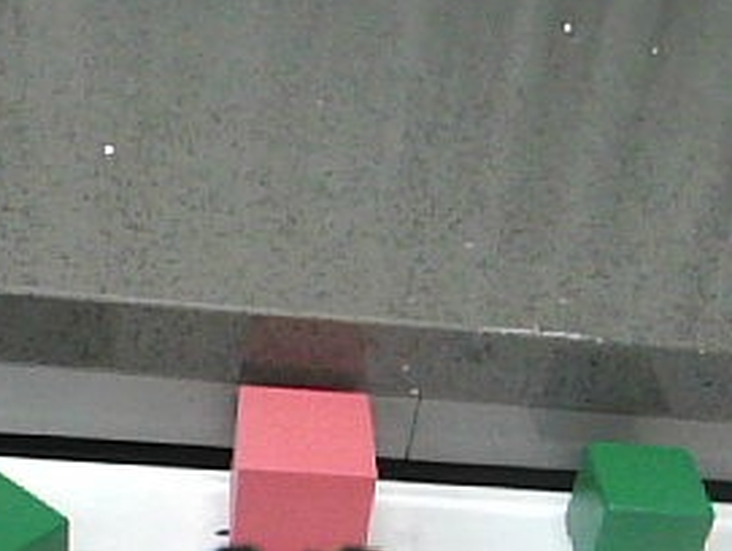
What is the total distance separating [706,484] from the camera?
0.659 metres

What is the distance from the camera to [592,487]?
23.54 inches

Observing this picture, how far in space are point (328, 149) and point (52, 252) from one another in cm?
19.0

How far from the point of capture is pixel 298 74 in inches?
32.70

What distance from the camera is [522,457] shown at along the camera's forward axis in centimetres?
64.4

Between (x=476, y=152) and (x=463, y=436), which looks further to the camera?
(x=476, y=152)

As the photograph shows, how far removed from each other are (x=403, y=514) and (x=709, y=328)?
0.549ft

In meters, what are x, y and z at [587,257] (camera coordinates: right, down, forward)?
(0.111, -0.009, 0.671)

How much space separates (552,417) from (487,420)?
0.101 ft

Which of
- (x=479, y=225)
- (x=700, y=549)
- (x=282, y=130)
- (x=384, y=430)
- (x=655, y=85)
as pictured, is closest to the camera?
(x=700, y=549)

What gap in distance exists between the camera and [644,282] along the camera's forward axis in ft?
2.154

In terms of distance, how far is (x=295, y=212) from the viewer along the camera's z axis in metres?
0.671

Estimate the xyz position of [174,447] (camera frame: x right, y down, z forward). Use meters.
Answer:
(-0.092, 0.083, 0.632)

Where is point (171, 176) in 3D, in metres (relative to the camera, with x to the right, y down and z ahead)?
(-0.101, -0.051, 0.688)

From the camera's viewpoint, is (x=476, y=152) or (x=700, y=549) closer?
(x=700, y=549)

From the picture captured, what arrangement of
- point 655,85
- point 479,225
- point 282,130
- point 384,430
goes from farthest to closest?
point 655,85, point 282,130, point 479,225, point 384,430

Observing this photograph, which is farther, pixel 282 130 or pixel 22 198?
pixel 282 130

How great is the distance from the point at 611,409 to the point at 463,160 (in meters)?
0.188

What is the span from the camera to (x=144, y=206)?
656 millimetres

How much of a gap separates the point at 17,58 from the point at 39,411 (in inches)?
10.62

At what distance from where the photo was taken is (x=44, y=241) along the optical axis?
2.011 feet

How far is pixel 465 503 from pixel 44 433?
0.673ft

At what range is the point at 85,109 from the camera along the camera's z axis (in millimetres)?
742
